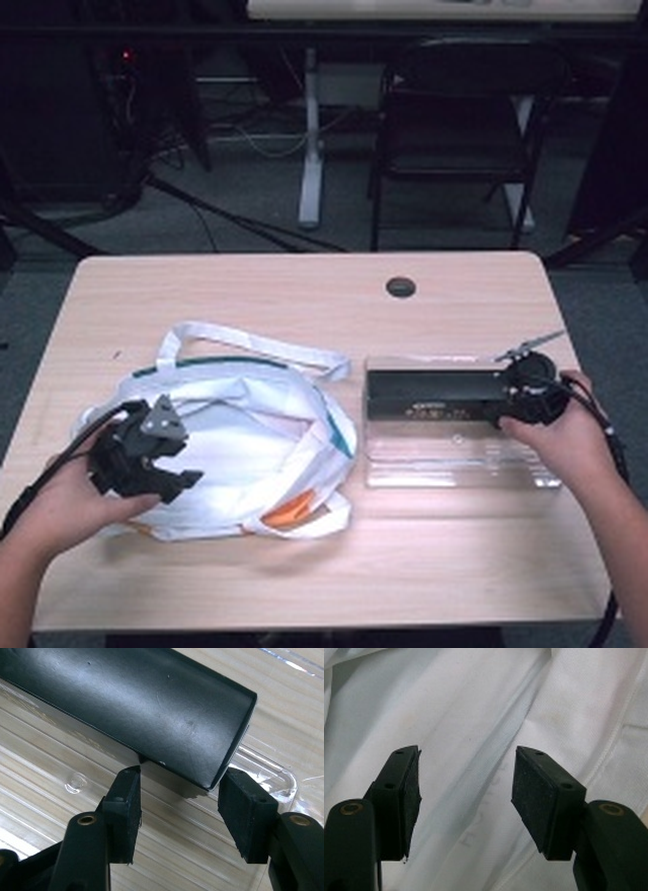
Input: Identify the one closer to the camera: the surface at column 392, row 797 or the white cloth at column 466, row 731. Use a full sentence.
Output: Of the two, the surface at column 392, row 797 and the white cloth at column 466, row 731, the one nearest the camera is the surface at column 392, row 797.
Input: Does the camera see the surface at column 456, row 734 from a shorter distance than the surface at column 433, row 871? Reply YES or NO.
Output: NO
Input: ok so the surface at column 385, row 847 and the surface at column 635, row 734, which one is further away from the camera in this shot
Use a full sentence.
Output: In terms of distance to the camera, between the surface at column 385, row 847 and the surface at column 635, row 734 the larger belongs to the surface at column 635, row 734.
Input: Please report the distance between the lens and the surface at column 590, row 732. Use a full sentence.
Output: Measured from the camera, the surface at column 590, row 732 is 0.154 m away.
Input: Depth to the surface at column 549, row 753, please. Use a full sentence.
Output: Relative to the camera, the surface at column 549, row 753 sits at a depth of 0.159 m.
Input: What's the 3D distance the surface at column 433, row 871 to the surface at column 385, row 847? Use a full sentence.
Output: The distance of the surface at column 433, row 871 from the surface at column 385, row 847 is about 0.071 m.
